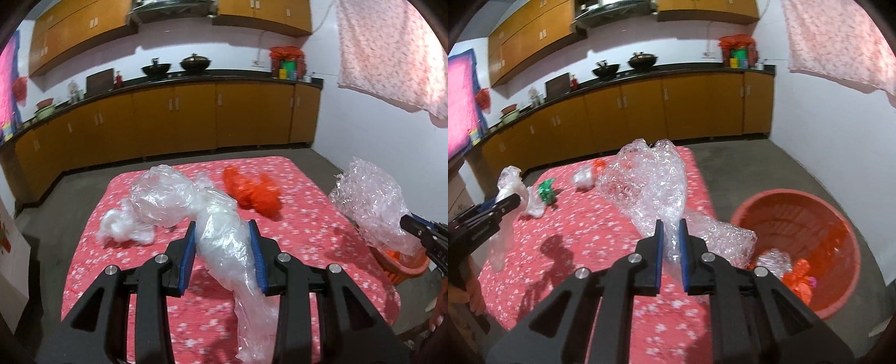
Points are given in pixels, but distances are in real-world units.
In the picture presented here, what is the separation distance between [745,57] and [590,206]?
82.06 inches

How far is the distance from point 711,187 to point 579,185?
36.50 inches

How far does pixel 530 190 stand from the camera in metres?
0.332

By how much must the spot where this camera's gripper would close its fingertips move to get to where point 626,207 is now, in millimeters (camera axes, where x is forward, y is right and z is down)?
(30, -44, -13)

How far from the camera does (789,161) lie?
131.7 centimetres

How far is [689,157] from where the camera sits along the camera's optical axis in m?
0.474

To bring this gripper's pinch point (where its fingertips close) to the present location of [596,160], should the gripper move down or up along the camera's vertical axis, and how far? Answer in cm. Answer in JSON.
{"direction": "up", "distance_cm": 11.1}

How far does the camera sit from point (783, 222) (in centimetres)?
33.9

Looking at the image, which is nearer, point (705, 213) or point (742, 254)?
point (742, 254)

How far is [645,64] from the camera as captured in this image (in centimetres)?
141.4

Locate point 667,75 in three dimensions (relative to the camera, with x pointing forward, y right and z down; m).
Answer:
(1.322, -0.031, -0.960)

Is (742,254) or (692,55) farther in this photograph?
(692,55)

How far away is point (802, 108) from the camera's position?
104.4cm

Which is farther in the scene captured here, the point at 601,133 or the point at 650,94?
the point at 601,133

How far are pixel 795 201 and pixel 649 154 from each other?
0.337 metres

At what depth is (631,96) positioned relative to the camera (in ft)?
4.644

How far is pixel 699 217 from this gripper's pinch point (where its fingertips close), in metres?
0.023

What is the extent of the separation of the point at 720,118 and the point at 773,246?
4.826 feet

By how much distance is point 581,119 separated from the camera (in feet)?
4.853

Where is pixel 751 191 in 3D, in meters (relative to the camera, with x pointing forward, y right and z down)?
(1.082, 0.543, 0.059)

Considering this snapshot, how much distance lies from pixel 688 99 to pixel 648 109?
0.390m

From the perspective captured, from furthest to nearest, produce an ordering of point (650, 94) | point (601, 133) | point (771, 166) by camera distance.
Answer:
point (601, 133) → point (650, 94) → point (771, 166)

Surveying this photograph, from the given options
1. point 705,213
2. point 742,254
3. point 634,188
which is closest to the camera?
point 742,254

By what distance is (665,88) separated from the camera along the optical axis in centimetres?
139.7

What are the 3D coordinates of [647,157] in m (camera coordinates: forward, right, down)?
(0.165, -0.022, -0.025)

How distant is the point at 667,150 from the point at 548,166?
2262 millimetres

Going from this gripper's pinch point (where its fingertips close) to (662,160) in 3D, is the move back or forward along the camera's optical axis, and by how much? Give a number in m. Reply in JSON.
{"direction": "forward", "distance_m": 0.029}
